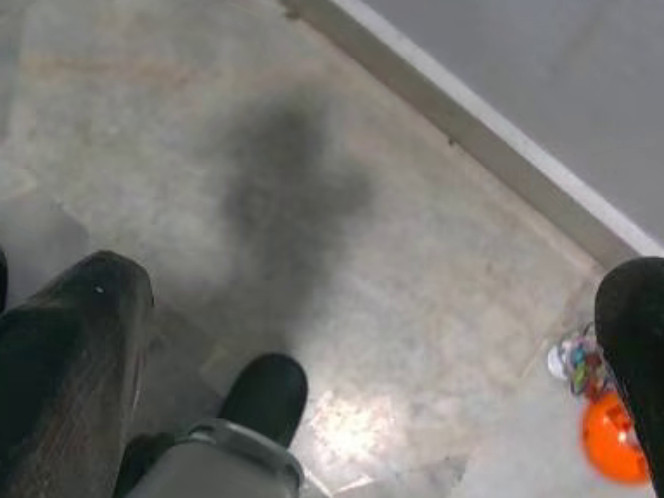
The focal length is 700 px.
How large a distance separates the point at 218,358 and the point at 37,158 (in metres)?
0.257

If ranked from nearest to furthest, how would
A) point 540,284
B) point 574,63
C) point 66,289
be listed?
point 66,289 → point 574,63 → point 540,284

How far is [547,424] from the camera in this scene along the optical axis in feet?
2.110

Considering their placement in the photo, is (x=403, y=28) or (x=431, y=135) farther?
(x=431, y=135)

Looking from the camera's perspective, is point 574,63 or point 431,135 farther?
point 431,135

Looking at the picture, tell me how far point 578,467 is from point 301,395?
0.259 m

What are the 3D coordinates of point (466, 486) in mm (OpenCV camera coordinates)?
(120, 215, 638)

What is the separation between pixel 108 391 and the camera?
8.1cm

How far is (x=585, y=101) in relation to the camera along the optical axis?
47.5cm

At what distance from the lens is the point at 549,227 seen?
25.87 inches

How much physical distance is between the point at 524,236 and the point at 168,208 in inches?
13.13

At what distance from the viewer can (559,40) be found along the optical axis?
0.443m

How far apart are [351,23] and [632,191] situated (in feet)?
0.877

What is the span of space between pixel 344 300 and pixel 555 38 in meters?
0.302

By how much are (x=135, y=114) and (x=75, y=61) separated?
81 millimetres

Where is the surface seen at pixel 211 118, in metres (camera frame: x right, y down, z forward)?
(-0.115, -0.124, 0.661)

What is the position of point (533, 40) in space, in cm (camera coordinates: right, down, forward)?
(13.2, -13.7, 46.2)

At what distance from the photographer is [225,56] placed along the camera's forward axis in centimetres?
66.7

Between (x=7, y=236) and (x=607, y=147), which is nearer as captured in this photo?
(x=607, y=147)

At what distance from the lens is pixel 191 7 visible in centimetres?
67.2

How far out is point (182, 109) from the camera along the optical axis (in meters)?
0.662

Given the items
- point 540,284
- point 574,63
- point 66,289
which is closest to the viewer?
point 66,289

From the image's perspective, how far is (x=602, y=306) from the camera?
0.332 ft
